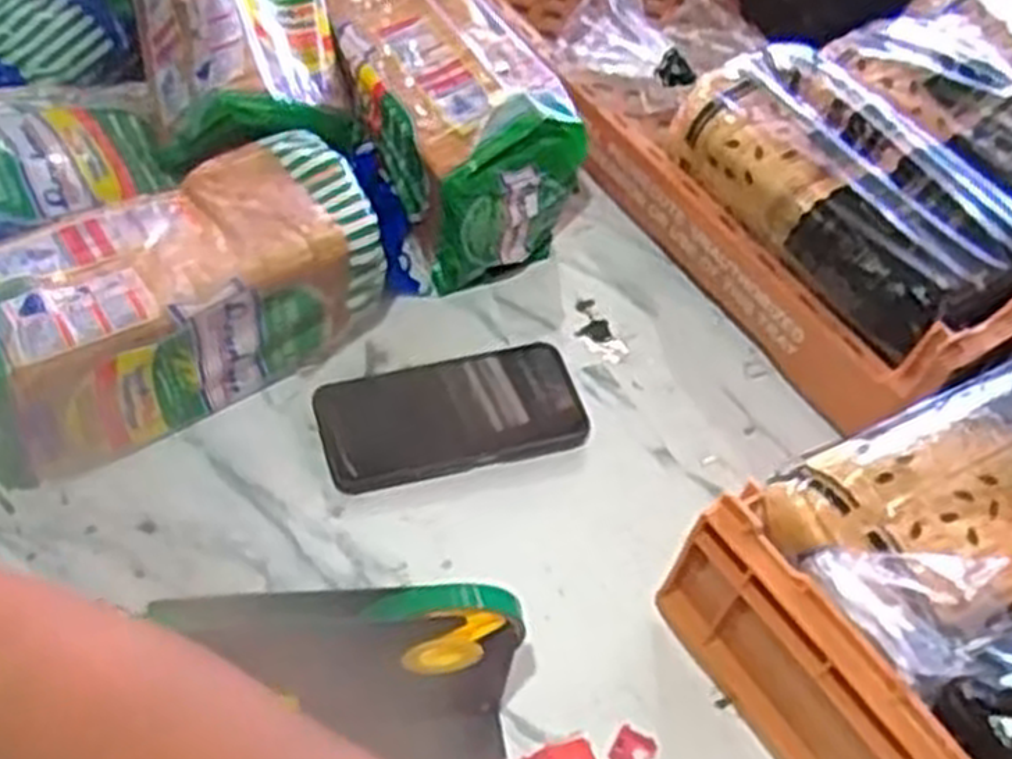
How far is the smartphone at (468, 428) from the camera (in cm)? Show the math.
Edge pixels: (321, 447), (579, 391)
True size across the view ≈ 16.9 cm
Apparent size = √((579 - 321)² + (447 - 391)²) = 264 px
Focal length ≈ 1100 px
Distance from the camera = focal length × true size / apparent size = 1100 × 16.9 / 264 = 70.4 cm
